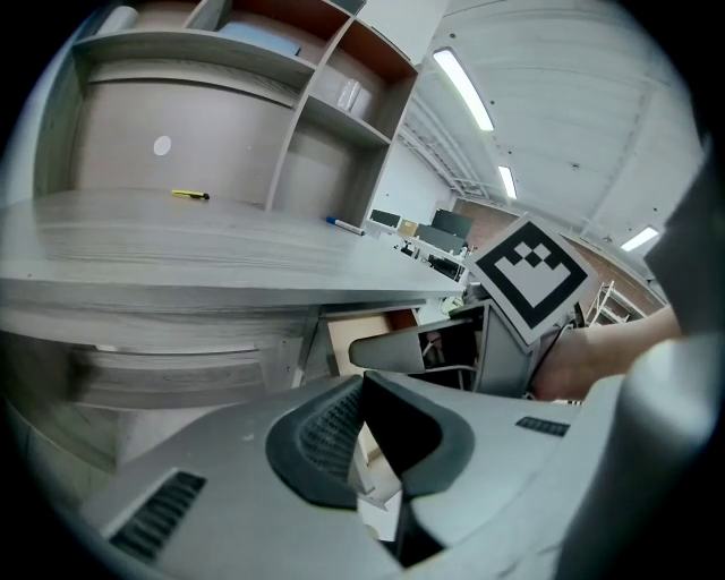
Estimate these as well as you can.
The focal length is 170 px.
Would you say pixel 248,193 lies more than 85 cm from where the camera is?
No
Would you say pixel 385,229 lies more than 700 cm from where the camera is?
No
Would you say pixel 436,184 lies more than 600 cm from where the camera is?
No
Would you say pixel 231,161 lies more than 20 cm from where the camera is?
Yes
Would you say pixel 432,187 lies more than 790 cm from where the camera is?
No
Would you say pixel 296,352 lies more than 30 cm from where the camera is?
No
